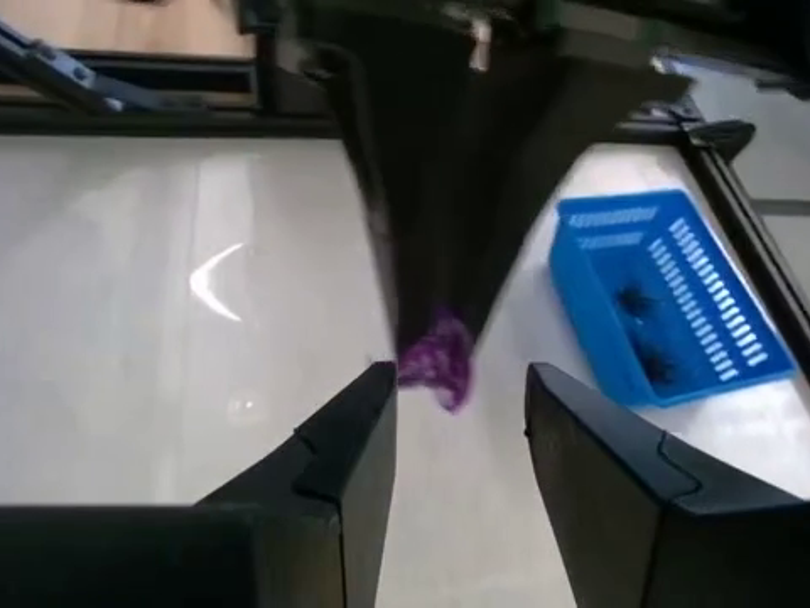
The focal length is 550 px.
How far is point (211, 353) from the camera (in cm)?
33.1
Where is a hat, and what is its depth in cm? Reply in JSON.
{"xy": [437, 365], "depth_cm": 12.2}
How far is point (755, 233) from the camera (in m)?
0.465
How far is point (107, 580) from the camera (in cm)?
3.4
